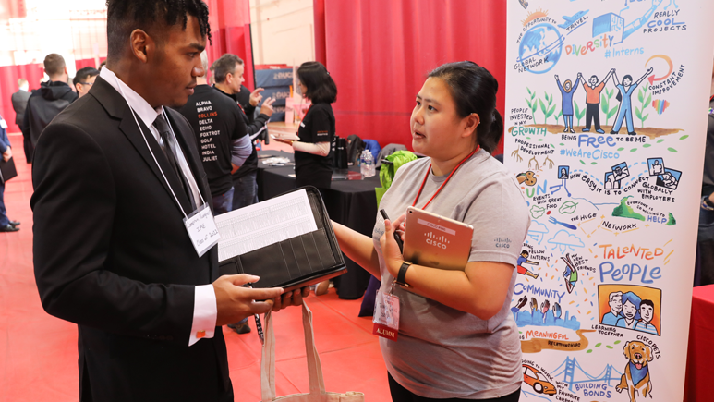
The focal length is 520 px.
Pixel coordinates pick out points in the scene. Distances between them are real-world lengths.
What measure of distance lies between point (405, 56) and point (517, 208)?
3.62 meters

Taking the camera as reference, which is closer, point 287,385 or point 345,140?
point 287,385

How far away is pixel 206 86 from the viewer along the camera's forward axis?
11.5 ft

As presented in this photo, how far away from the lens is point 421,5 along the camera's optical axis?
437cm

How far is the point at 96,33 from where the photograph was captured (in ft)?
41.9

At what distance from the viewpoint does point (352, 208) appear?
3851mm

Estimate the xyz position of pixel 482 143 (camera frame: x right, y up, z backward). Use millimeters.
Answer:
(347, 159, -1455)

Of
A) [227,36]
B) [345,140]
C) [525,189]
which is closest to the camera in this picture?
[525,189]

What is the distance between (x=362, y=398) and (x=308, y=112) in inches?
119

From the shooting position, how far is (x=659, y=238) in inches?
74.2

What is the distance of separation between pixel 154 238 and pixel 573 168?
1662mm

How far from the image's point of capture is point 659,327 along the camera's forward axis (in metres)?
1.89

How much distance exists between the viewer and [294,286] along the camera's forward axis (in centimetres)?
118

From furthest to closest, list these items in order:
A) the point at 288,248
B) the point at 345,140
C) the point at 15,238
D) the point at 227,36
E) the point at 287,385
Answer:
the point at 227,36 → the point at 15,238 → the point at 345,140 → the point at 287,385 → the point at 288,248

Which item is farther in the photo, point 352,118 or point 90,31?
point 90,31

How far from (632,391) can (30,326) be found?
12.7 ft

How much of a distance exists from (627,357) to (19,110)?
35.4 feet

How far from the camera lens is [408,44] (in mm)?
4632

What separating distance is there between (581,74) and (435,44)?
2406 mm

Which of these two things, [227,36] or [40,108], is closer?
[40,108]

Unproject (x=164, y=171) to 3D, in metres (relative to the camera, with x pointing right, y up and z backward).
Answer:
(-0.40, 0.06, -1.07)

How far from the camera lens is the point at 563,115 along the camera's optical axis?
2112mm

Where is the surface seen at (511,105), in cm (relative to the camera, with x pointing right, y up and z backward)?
(67, 41, -229)
